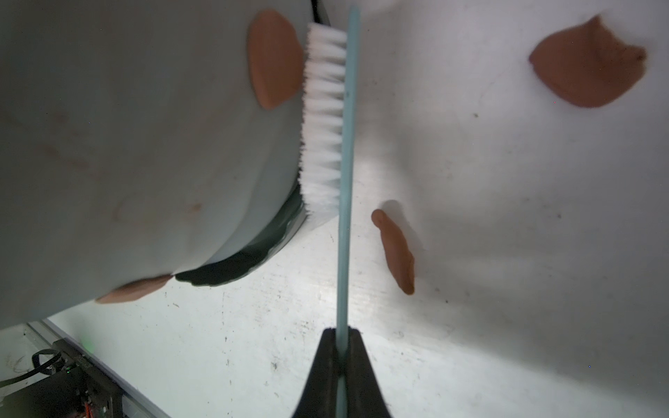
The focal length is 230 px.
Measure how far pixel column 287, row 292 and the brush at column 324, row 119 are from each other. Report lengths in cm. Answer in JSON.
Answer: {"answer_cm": 11.3}
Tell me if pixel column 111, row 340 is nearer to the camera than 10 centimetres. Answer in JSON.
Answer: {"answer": false}
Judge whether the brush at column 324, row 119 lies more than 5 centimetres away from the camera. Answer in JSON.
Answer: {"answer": true}
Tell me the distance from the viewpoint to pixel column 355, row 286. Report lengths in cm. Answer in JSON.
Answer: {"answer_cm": 13.7}
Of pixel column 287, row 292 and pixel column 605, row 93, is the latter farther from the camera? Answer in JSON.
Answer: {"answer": false}
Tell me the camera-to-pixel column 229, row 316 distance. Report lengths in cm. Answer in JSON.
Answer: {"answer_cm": 18.7}
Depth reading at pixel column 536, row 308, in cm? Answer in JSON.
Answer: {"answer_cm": 10.1}
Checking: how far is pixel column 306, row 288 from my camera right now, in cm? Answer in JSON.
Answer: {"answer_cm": 15.2}
